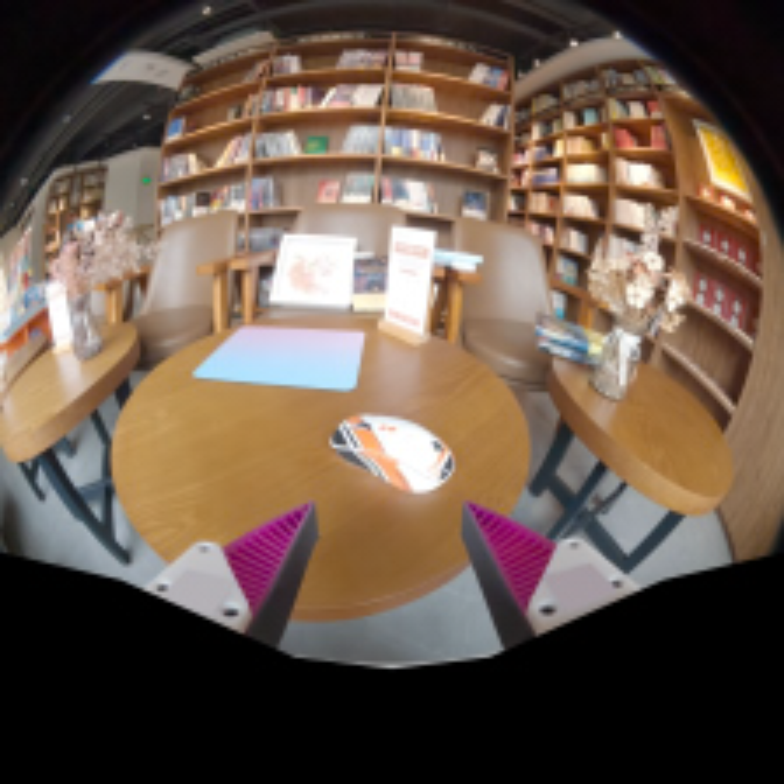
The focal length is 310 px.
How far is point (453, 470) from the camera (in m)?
0.306
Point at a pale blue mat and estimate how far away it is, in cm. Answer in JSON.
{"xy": [281, 358], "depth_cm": 46.9}
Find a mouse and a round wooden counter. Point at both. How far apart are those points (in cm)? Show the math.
Mouse: at (393, 449), depth ~ 28.0 cm
Round wooden counter: at (211, 474), depth ~ 25.9 cm
Gap in the image plane ~ 18.4 cm
Depth gap = 28.0 - 25.9 = 2.1 cm
Distance = sqrt(gap in the image plane**2 + depth gap**2) = sqrt(18.4**2 + 2.1**2) = 18.5 cm
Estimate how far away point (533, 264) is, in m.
1.126
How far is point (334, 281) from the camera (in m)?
1.032
